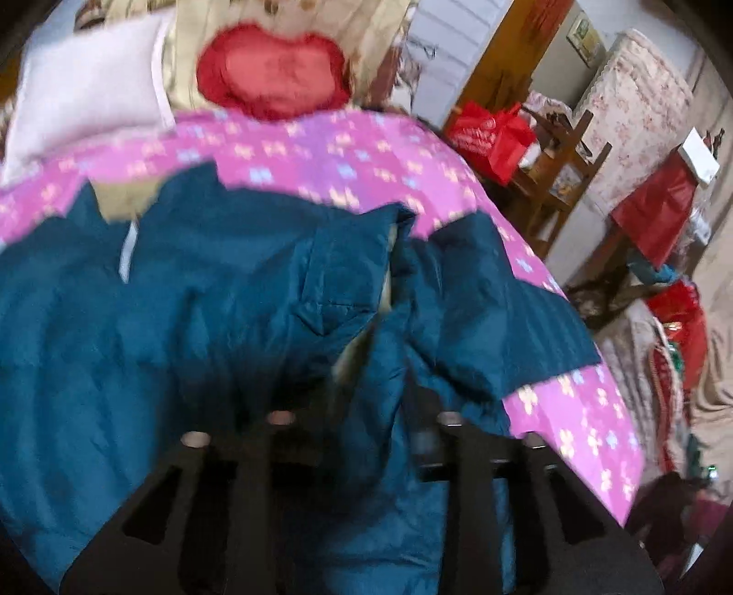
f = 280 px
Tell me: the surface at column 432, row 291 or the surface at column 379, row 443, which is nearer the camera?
Going with the surface at column 379, row 443.
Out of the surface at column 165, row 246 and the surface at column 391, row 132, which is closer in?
I'd say the surface at column 165, row 246.
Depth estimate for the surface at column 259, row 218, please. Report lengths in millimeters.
Roughly 248mm.
